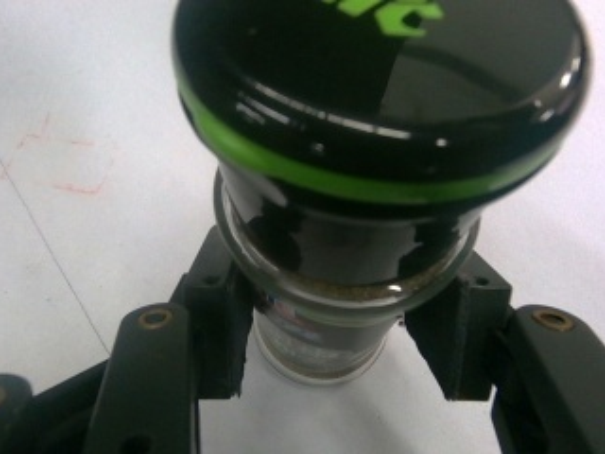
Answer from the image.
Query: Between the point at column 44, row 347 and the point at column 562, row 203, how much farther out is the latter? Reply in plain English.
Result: 1.2 in farther.
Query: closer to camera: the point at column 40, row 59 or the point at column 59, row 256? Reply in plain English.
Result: It's the point at column 59, row 256.
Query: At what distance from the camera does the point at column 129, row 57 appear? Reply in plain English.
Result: 7.6 in, roughly.
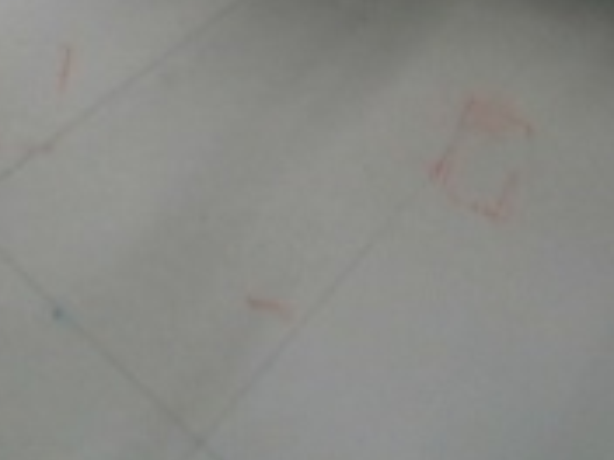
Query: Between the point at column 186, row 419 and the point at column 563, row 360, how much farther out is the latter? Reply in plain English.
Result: 1.4 in farther.
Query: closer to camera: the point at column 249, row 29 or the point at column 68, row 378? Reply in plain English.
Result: It's the point at column 68, row 378.
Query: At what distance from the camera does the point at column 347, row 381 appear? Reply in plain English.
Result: 8.2 in, roughly.
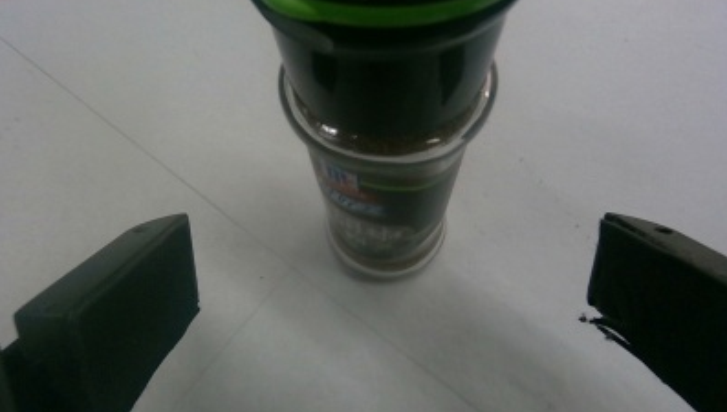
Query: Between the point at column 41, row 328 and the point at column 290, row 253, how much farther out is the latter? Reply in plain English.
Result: 3.5 in farther.
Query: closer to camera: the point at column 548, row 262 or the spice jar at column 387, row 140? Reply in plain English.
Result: It's the spice jar at column 387, row 140.
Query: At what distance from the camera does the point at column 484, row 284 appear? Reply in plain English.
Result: 5.3 in, roughly.
